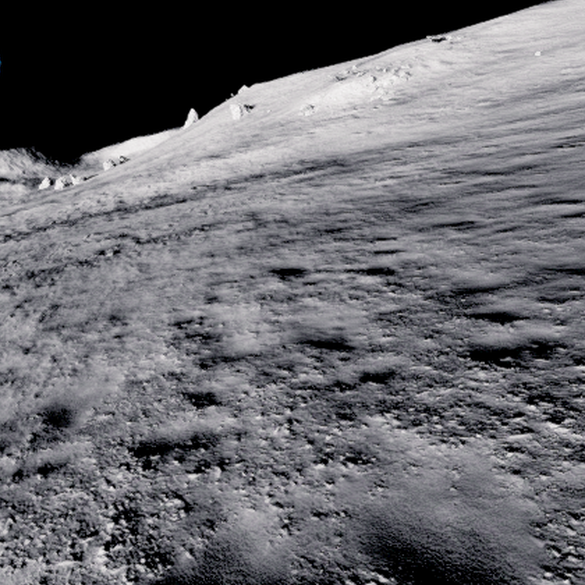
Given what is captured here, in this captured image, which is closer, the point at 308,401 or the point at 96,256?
the point at 308,401

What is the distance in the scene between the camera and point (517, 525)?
3074 millimetres

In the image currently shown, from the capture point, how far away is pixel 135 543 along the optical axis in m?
3.70

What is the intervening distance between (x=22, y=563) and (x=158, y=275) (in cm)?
985

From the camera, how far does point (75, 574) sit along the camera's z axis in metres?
3.52

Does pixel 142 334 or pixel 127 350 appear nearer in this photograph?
pixel 127 350

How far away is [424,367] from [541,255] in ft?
13.1

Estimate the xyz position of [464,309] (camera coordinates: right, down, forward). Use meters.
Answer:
(2.49, 0.28, 6.63)

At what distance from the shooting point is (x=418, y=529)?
3220 millimetres

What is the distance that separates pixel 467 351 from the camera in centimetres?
547

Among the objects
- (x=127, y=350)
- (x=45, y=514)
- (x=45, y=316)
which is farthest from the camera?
(x=45, y=316)

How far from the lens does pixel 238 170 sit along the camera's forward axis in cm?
3733

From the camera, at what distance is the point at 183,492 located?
165 inches

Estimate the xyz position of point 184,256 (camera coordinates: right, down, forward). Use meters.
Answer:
(-3.53, -1.12, 14.39)

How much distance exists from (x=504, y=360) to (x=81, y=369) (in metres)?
6.84

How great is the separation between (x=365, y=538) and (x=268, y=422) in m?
1.98

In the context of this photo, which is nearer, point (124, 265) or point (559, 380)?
point (559, 380)

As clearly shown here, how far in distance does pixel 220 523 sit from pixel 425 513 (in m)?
1.71

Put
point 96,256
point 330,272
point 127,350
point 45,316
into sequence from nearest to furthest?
point 127,350 → point 330,272 → point 45,316 → point 96,256

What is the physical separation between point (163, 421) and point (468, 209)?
9.47 metres

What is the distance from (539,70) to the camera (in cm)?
3979

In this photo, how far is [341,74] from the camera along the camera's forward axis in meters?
61.7

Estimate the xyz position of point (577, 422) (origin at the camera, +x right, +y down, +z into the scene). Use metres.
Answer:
(2.46, 1.14, 3.93)
